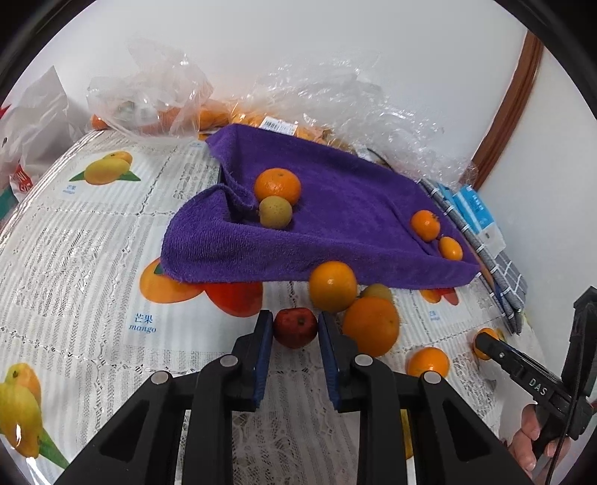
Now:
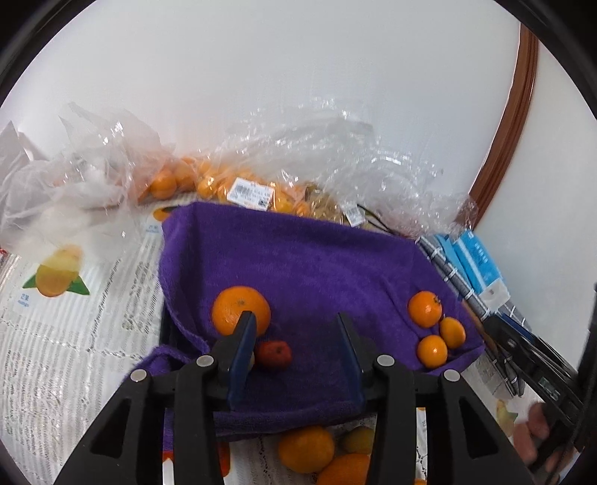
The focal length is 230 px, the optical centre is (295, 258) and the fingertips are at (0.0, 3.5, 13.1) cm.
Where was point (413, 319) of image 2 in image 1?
[416, 230]
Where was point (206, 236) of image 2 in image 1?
[245, 148]
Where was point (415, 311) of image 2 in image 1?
[416, 223]
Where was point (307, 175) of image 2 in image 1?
[324, 120]
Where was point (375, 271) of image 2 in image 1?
[381, 193]
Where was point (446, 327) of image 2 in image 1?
[445, 244]
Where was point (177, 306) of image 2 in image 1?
[230, 170]
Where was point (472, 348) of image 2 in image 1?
[468, 266]
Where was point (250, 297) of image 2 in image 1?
[287, 173]
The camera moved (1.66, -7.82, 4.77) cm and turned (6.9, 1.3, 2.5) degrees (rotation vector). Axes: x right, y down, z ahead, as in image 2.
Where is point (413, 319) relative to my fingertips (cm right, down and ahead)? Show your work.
In image 1: (416, 230)
Lens distortion: too large to triangulate
Depth ≈ 22.8 cm
Right of the camera ≈ 13.4 cm
Down from the camera ≈ 6.9 cm
Offset = (right, down, depth) - fingertips = (13.4, 6.9, 22.8) - (0.0, 3.5, 13.1) = (13.4, 3.4, 9.7) cm
Would closing now pinch that exact spot? no
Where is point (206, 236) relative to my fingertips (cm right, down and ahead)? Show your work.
In image 1: (245, 148)
Lens distortion: too large to triangulate
Depth ≈ 21.3 cm
Right of the camera ≈ -8.7 cm
Down from the camera ≈ -2.2 cm
Offset = (right, down, depth) - fingertips = (-8.7, -2.2, 21.3) - (0.0, 3.5, 13.1) = (-8.7, -5.7, 8.2) cm
Would closing now pinch that exact spot? no
